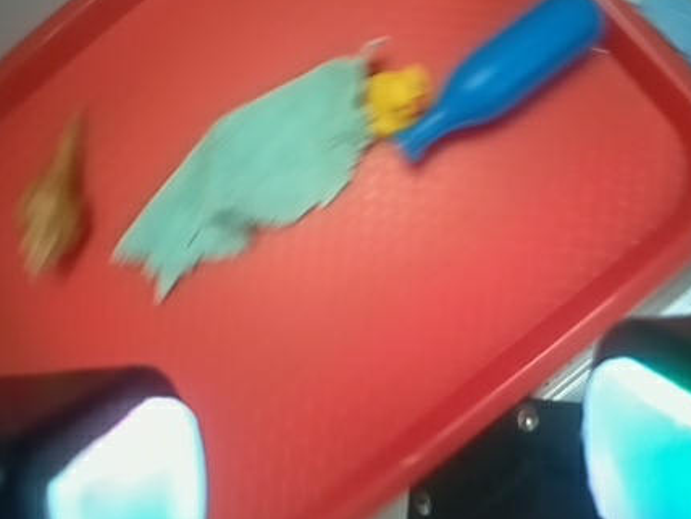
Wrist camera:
**Question:** Ignore everything else; how wide is the blue bottle at (559,28)? Answer in millimeters.
**Answer:** 31 mm

**Question:** I need the length of the blue bottle at (559,28). Answer in millimeters.
**Answer:** 114 mm

**Question:** Measure the width of the yellow duck at (397,92) from the image. Answer in millimeters.
**Answer:** 31 mm

